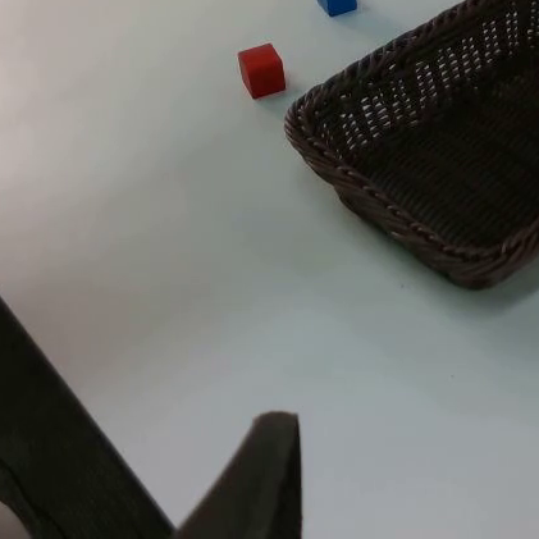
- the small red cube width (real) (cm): 3
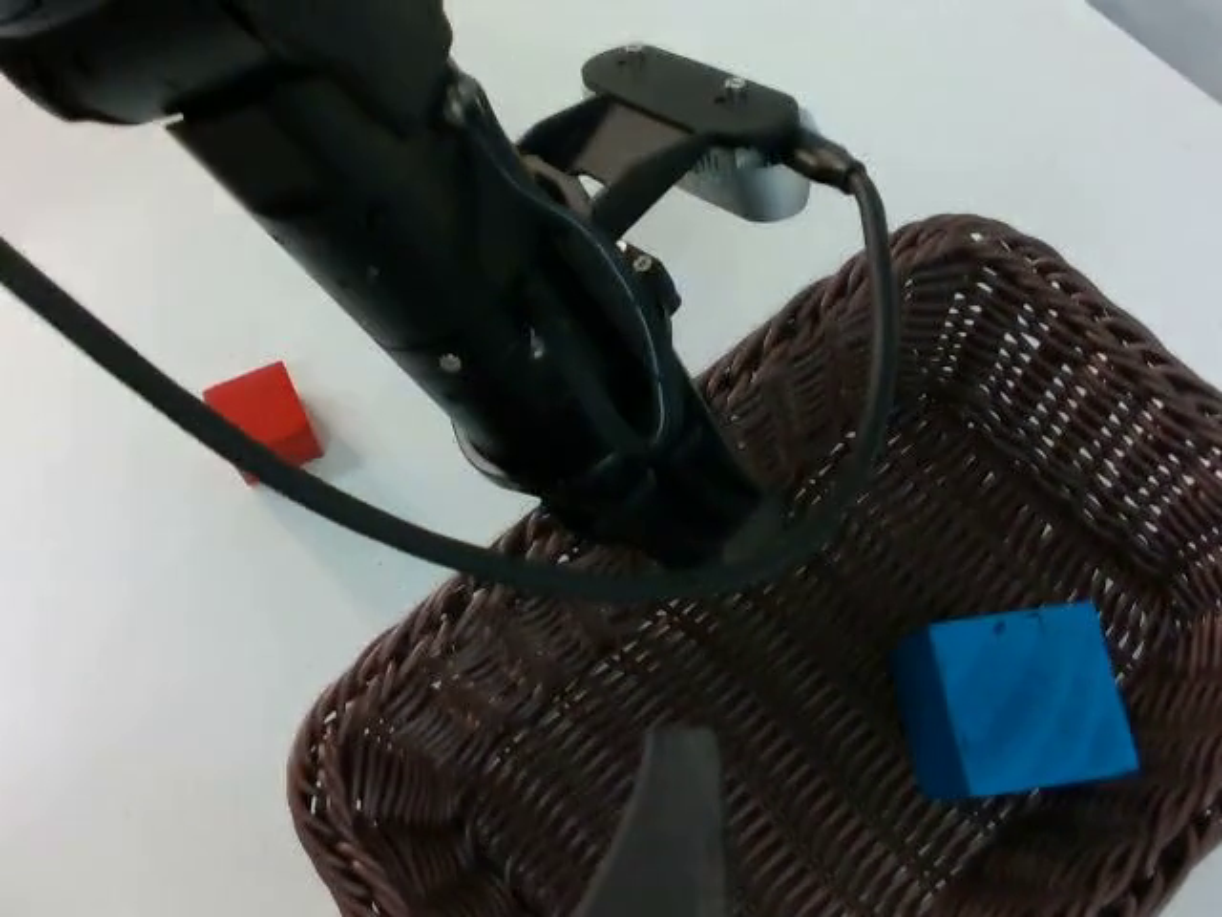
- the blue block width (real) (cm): 6
